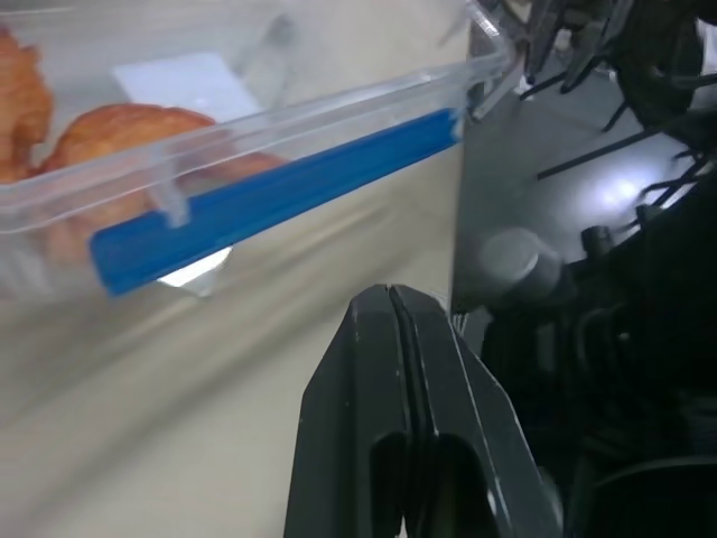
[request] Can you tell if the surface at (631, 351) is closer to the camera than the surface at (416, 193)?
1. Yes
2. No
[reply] 2
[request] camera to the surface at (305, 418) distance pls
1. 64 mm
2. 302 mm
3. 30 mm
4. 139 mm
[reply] 1
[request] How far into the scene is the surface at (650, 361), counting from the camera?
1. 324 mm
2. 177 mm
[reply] 1
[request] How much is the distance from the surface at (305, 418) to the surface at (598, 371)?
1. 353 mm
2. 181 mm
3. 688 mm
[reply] 1
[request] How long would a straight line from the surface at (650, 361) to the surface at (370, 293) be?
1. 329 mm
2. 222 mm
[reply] 1
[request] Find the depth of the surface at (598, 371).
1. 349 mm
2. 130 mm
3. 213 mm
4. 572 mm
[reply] 1
